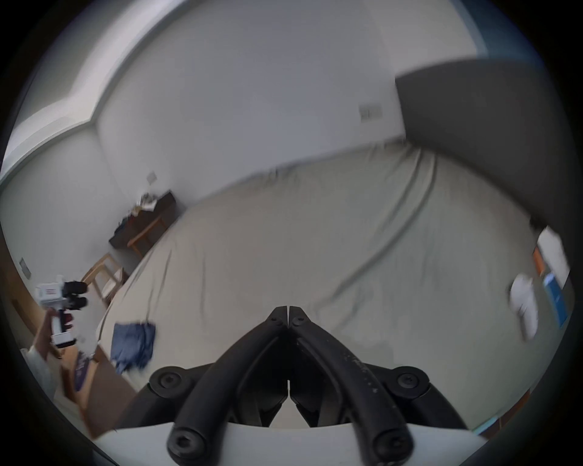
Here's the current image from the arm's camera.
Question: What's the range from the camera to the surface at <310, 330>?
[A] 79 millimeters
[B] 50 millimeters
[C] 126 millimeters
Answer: A

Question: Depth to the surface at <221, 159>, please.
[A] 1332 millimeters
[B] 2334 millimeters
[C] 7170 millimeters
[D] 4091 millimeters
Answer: A

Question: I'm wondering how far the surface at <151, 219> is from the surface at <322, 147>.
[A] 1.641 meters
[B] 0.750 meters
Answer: A

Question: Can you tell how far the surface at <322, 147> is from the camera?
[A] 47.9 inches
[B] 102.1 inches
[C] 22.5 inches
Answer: A

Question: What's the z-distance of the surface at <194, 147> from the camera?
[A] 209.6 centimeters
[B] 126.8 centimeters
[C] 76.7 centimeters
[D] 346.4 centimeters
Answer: B

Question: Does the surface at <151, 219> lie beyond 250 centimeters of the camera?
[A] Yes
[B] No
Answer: B

